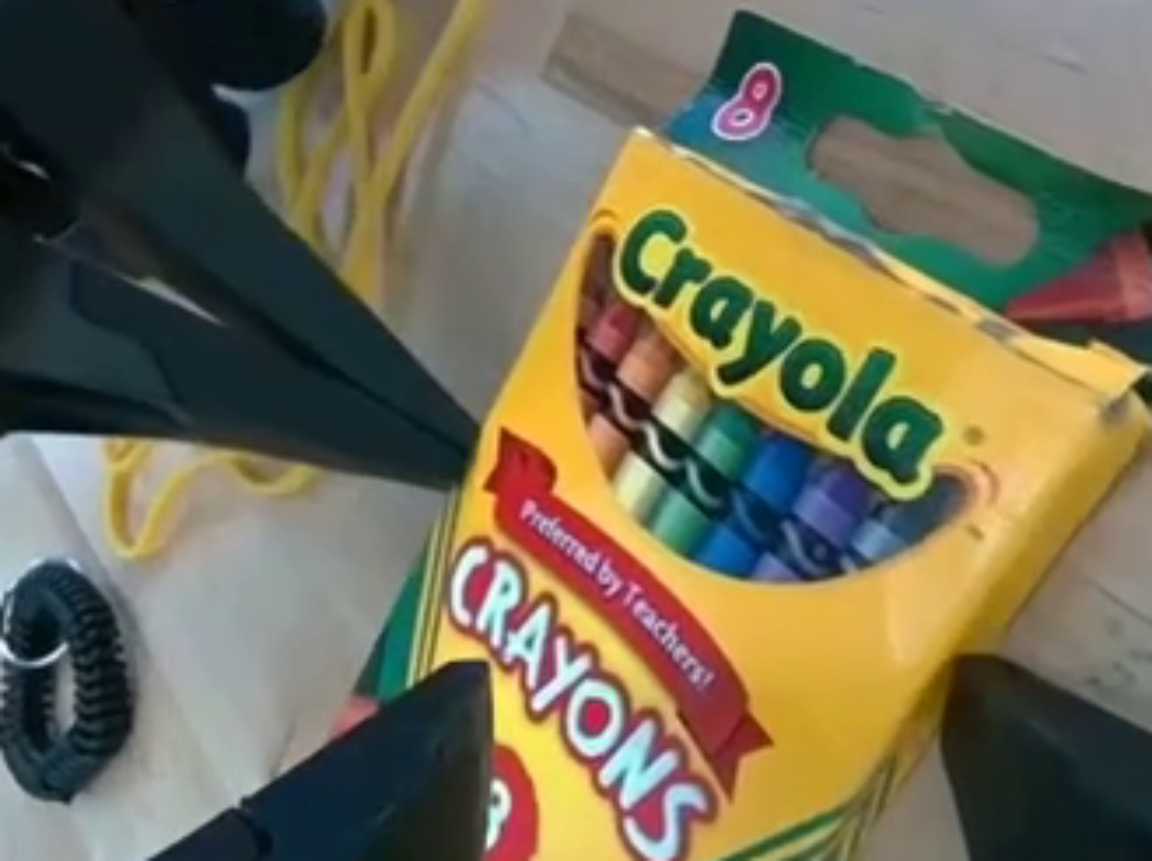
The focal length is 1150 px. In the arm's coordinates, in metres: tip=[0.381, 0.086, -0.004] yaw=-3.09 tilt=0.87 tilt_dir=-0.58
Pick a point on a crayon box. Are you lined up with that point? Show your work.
Crayon box: pixel (796, 463)
Going straight down, the gripper lands at: (810, 720)
Gap right in the image ~ -0.002 m
Gap up in the image ~ 0.026 m
Image right, in the arm's axes = (cos(yaw), sin(yaw)) = (cos(-3.09), sin(-3.09)) = (-0.999, -0.052)
Image up, in the arm's axes = (-sin(yaw), cos(yaw)) = (0.052, -0.999)
Move = gap right * image right + gap up * image up = -0.002 * (-0.999, -0.052) + 0.026 * (0.052, -0.999) = (0.003, -0.026) m
Target = tip + move = (0.381, 0.086) + (0.003, -0.026) = (0.384, 0.060) m
Length of the move = sqrt(0.003**2 + (-0.026)**2) = 0.026 m
Lined up (within 0.02 m)? 0.026 >= 0.02, so no
